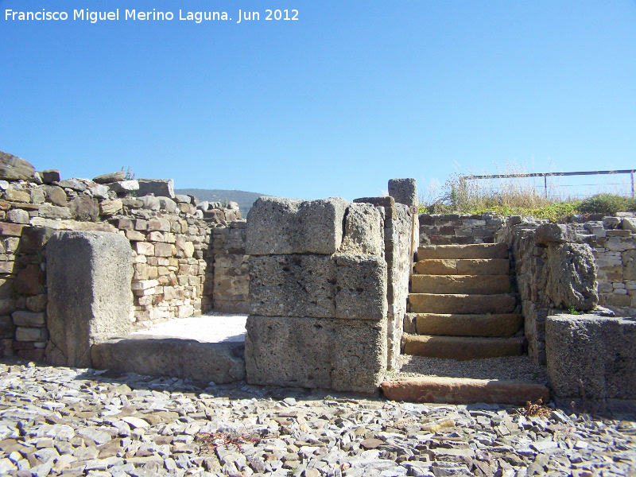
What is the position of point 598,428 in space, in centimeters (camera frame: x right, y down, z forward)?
(203, 137, 336)

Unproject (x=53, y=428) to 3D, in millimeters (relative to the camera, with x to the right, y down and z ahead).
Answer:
(-1837, 1318, 3227)

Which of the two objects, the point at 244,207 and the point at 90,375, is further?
the point at 244,207

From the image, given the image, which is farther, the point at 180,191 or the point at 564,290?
the point at 180,191

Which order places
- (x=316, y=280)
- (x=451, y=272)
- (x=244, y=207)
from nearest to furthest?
(x=316, y=280)
(x=451, y=272)
(x=244, y=207)

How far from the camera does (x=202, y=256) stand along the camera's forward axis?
10.0m

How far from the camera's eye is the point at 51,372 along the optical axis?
4793 millimetres

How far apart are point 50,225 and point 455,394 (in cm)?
513

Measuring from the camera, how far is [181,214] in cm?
948

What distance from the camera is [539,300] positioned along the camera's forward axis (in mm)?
4984

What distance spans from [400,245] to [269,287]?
6.44 feet

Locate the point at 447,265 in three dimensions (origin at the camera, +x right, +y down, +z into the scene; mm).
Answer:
(1894, 388, 6766)

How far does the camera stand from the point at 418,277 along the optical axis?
21.7 feet

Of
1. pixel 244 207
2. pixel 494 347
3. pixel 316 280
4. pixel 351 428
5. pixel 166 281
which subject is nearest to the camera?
pixel 351 428

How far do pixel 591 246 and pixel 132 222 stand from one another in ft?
29.1

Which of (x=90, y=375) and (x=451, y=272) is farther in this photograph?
(x=451, y=272)

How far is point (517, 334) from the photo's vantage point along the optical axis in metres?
5.63

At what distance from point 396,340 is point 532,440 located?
7.07ft

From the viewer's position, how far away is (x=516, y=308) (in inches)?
233

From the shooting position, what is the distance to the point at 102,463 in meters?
2.81

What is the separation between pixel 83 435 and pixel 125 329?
229 centimetres

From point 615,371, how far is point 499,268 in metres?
3.03

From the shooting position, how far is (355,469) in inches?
111
